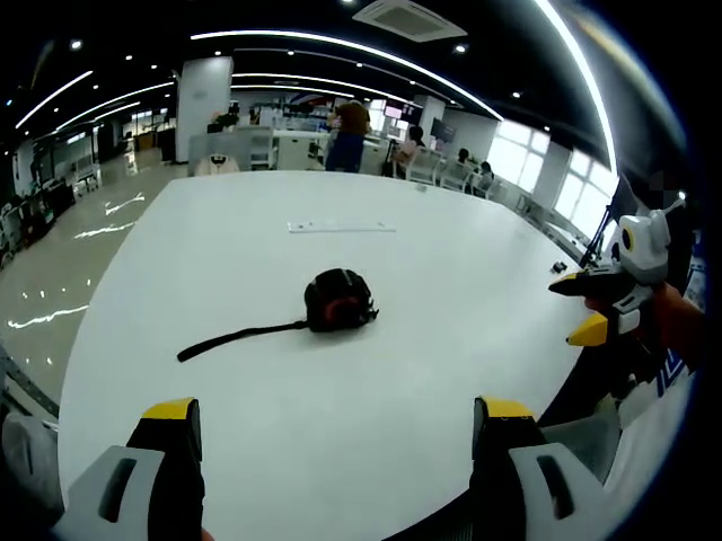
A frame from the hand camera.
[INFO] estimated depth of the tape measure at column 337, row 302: 30 cm
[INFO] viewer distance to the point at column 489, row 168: 318 cm
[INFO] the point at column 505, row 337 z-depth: 39 cm
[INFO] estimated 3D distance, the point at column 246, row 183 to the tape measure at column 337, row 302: 71 cm
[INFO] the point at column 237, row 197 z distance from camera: 66 cm
